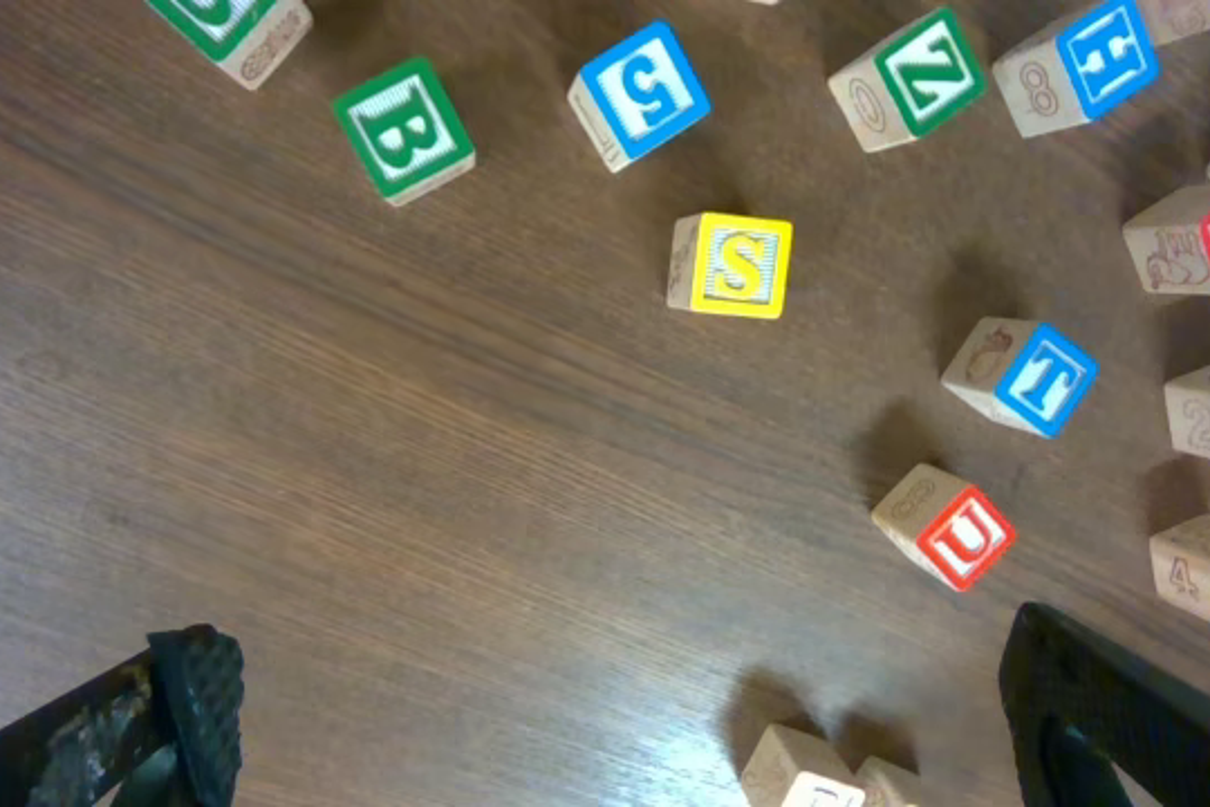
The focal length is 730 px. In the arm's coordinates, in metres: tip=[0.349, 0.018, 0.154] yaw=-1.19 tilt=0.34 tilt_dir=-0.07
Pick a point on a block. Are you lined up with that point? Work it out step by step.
Block: pixel (635, 93)
Going straight down, the gripper lands at: (525, 429)
Offset right in the image ~ 0.031 m
Offset up in the image ~ 0.106 m
Image right, in the arm's axes = (cos(yaw), sin(yaw)) = (cos(-1.19), sin(-1.19)) = (0.372, -0.928)
Image up, in the arm's axes = (-sin(yaw), cos(yaw)) = (0.928, 0.372)
Move = offset right * image right + offset up * image up = 0.031 * (0.372, -0.928) + 0.106 * (0.928, 0.372) = (0.110, 0.011) m
Target = tip + move = (0.349, 0.018) + (0.110, 0.011) = (0.459, 0.029) m
Distance to move = sqrt(0.110**2 + 0.011**2) = 0.111 m
Lined up (within 0.02 m)? 0.111 >= 0.02, so no
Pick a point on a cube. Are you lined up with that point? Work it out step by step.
Cube: pixel (729, 247)
Going straight down, the gripper lands at: (525, 429)
Offset right in the image ~ 0.062 m
Offset up in the image ~ 0.063 m
Image right, in the arm's axes = (cos(yaw), sin(yaw)) = (cos(-1.19), sin(-1.19)) = (0.372, -0.928)
Image up, in the arm's axes = (-sin(yaw), cos(yaw)) = (0.928, 0.372)
Move = offset right * image right + offset up * image up = 0.062 * (0.372, -0.928) + 0.063 * (0.928, 0.372) = (0.082, -0.034) m
Target = tip + move = (0.349, 0.018) + (0.082, -0.034) = (0.431, -0.016) m
Distance to move = sqrt(0.082**2 + (-0.034)**2) = 0.089 m
Lined up (within 0.02 m)? 0.089 >= 0.02, so no
